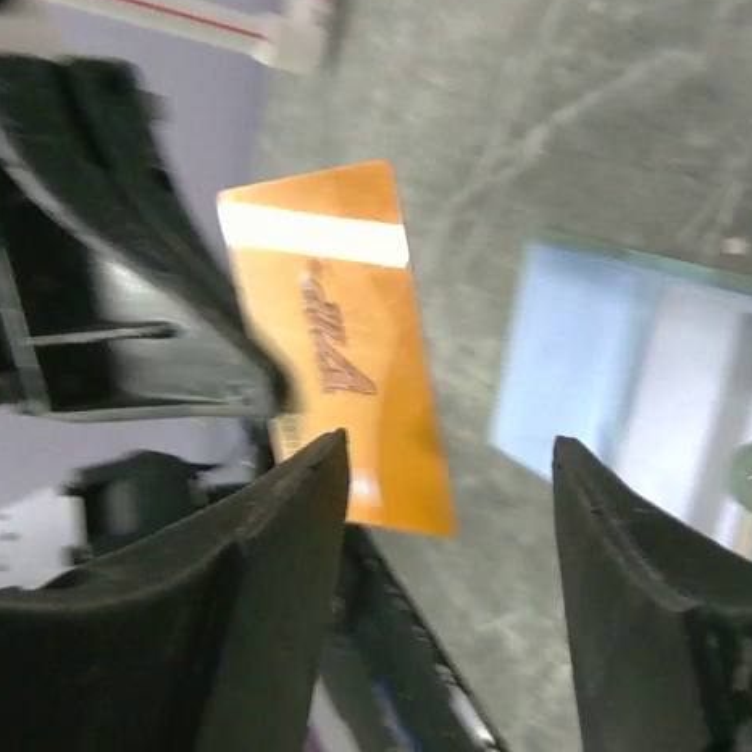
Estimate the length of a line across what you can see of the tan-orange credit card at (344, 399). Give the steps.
True span ≈ 8.1 cm
Endpoints: (303, 175), (368, 523)
Apparent span = √((368 - 303)² + (523 - 175)²) = 354 px
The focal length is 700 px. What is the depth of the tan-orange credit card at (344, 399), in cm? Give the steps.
Distance = focal length × true span / apparent span = 700 × 8.1 / 354 = 16.0 cm
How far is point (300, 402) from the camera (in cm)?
17.2
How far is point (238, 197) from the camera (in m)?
0.165
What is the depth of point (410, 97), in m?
0.417
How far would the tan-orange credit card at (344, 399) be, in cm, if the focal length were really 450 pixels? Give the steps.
Distance = focal length × true span / apparent span = 450 × 8.1 / 354 = 10.3 cm
